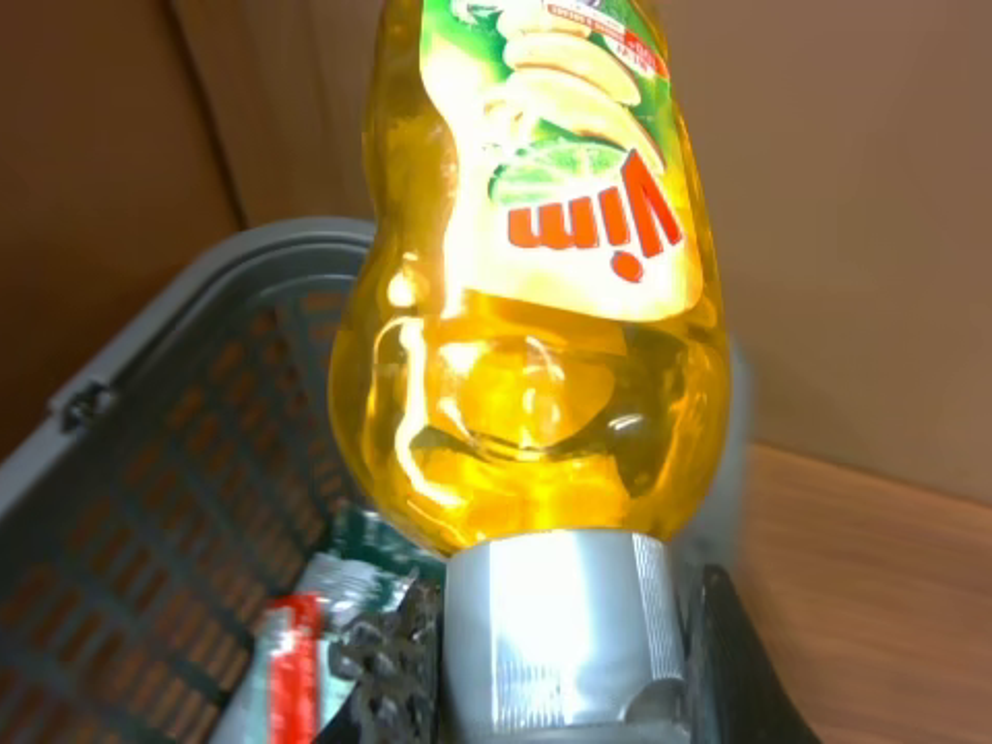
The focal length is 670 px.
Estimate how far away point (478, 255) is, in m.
0.10
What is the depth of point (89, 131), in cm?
37.3
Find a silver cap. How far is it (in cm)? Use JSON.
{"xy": [515, 660], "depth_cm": 7.2}
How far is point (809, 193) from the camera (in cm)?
47.2
